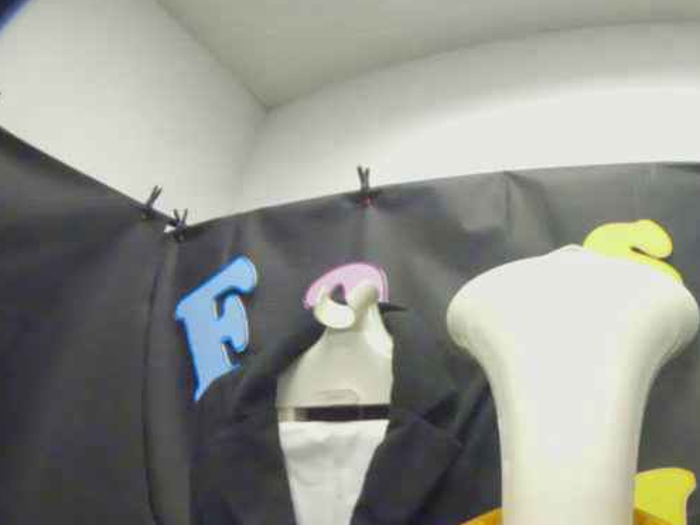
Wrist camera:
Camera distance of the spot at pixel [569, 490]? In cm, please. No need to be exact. Approx. 9 cm
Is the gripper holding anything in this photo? No gripper can be clearly made out, so nothing can be seen being held.
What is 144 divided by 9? 16
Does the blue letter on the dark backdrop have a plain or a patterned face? Its face looks plain, in a solid light blue with a darker blue edge.
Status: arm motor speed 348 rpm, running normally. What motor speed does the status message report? 348 rpm
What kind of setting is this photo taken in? Indoors, in a white-walled room with black sheeting
